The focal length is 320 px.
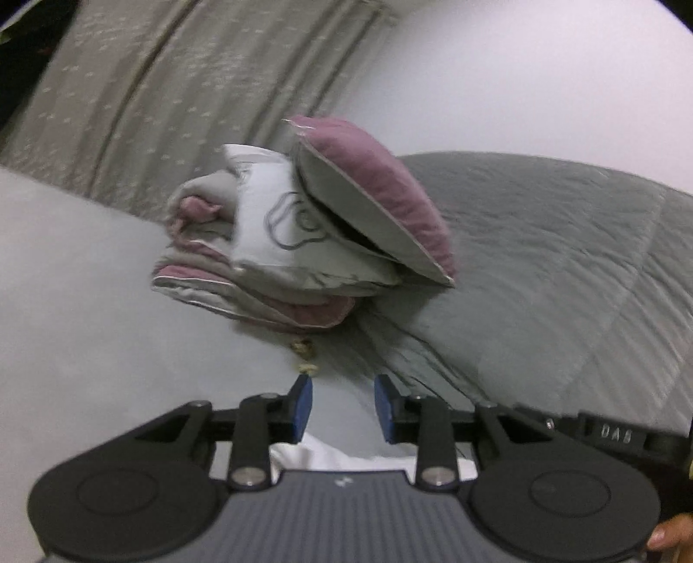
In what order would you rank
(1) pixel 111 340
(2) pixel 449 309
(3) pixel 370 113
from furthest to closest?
(3) pixel 370 113 > (2) pixel 449 309 > (1) pixel 111 340

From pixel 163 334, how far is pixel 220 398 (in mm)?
152

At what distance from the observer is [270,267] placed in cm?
54.5

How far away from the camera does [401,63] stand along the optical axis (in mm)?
1473

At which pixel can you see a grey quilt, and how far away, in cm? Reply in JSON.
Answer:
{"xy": [542, 268], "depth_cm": 49.5}

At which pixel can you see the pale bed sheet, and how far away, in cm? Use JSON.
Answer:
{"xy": [87, 303], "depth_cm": 37.6}

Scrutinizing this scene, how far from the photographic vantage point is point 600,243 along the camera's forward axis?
0.421 meters

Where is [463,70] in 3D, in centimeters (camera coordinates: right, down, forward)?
(50.1, -97.6, 103.0)

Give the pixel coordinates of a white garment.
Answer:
(329, 457)

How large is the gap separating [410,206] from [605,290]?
34.7 centimetres

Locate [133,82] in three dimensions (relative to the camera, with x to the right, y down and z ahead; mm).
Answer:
(-1279, -1333, 1291)

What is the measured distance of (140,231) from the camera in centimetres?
82.5

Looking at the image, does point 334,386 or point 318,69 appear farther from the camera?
point 318,69

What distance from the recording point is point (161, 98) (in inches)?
55.85

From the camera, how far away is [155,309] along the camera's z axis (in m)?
0.481

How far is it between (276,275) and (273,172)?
0.254 metres

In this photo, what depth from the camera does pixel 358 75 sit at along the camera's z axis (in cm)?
181.0

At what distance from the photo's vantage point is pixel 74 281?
1.318 feet

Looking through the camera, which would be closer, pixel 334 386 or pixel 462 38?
pixel 334 386

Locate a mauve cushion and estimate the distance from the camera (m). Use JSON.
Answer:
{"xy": [381, 182], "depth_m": 0.456}

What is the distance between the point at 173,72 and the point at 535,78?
6.233 feet
